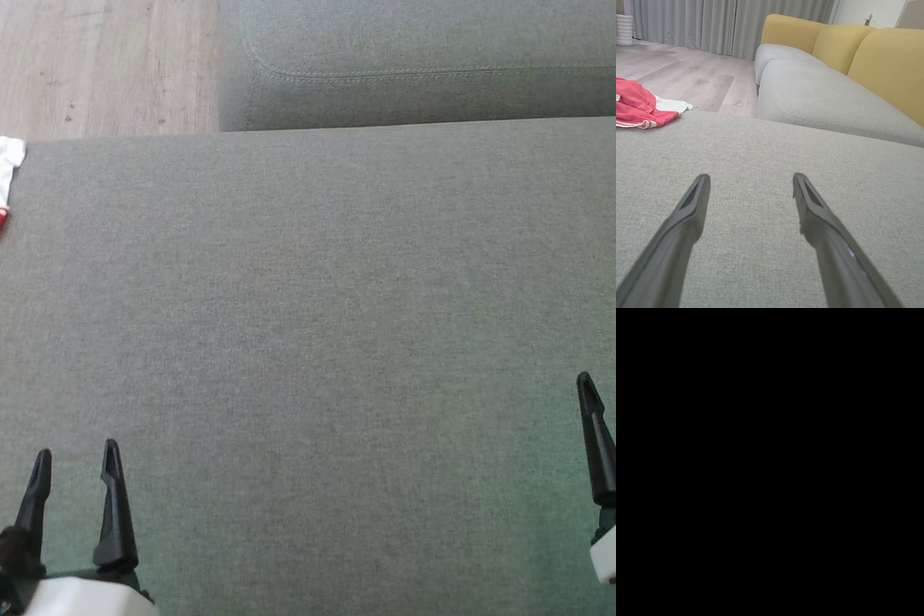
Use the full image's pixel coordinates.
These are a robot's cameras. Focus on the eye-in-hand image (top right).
Is the point at (758,151) more distant from the camera than 62cm? Answer yes or no. no
How far does the point at (855,212) lie from the point of view of this shot? 24.7cm
Can you tell if the point at (775,282) is more than 7cm away from the camera? Answer yes or no. yes
Which would the camera see as farther away: the point at (628,247) or the point at (878,42)? the point at (878,42)
how far is it the point at (878,42) to the point at (628,247) 155.4cm
